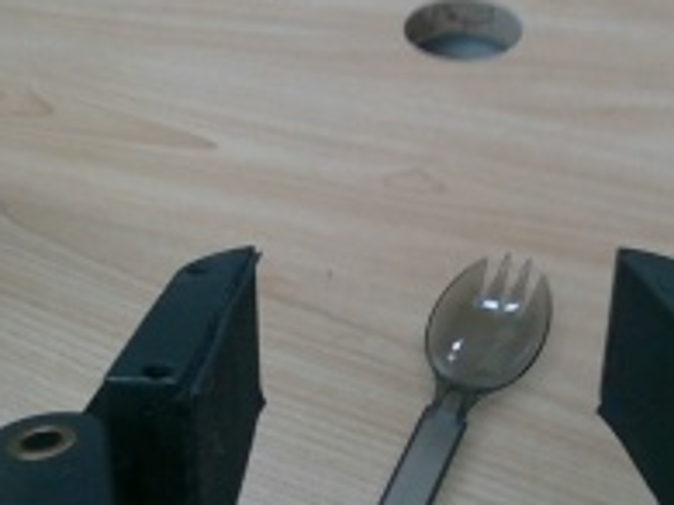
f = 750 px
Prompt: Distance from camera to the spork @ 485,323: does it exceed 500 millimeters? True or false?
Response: False.

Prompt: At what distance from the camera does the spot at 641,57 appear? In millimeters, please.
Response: 299 millimeters.

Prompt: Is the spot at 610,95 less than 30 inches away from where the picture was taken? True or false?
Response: True.

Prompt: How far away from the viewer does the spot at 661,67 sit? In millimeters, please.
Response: 293 millimeters.

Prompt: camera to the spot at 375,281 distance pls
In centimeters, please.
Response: 22.8 centimeters.

